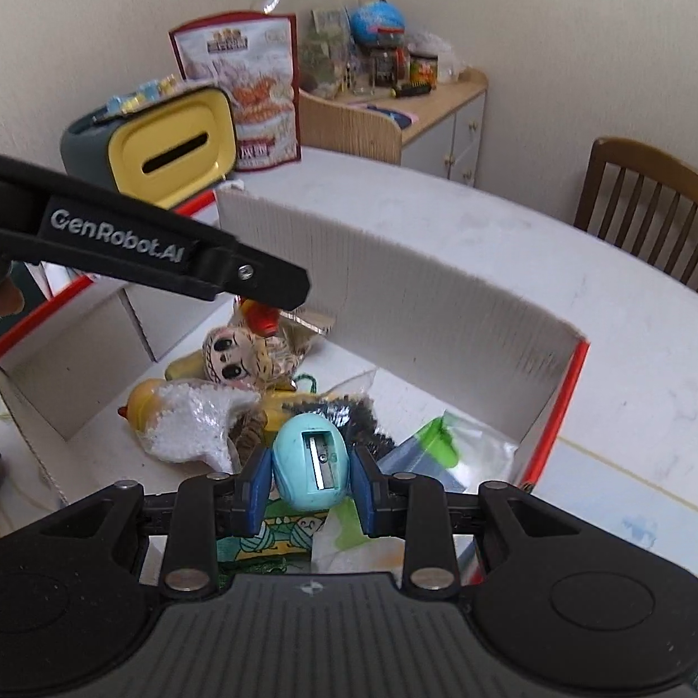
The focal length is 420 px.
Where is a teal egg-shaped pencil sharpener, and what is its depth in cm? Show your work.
Position in the image: (309, 446)
Edges: (310, 413), (310, 510)
Apparent size = 510 - 413 = 97 px
True size ≈ 3.2 cm
Distance = focal length × true size / apparent size = 420 × 3.2 / 97 = 13.9 cm
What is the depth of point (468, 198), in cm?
46.1
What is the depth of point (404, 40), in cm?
77.7
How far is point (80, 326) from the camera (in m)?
0.244
